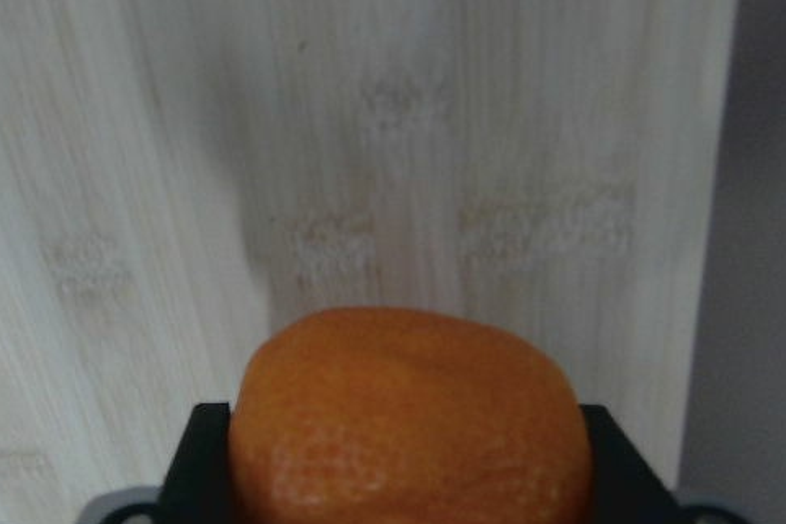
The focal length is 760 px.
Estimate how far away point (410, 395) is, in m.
0.127
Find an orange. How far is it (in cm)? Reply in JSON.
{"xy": [409, 446], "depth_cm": 11.7}
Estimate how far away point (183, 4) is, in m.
0.185
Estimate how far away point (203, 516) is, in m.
0.114
